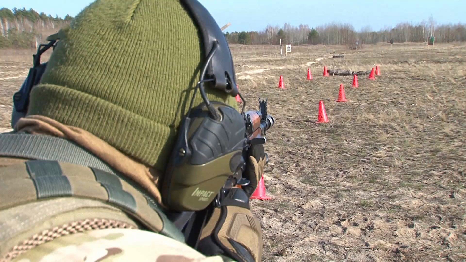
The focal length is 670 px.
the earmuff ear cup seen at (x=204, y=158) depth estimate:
63 cm
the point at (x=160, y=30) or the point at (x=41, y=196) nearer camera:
The point at (x=41, y=196)
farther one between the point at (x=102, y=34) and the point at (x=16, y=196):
The point at (x=102, y=34)
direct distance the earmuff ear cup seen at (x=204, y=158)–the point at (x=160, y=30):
13 cm
